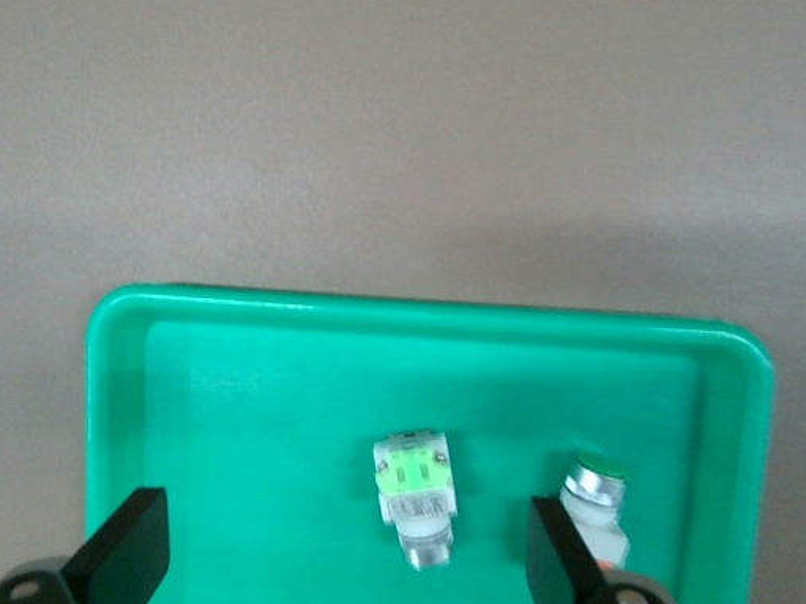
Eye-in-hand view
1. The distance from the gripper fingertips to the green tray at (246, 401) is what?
The fingertips are 17.6 centimeters from the green tray at (246, 401).
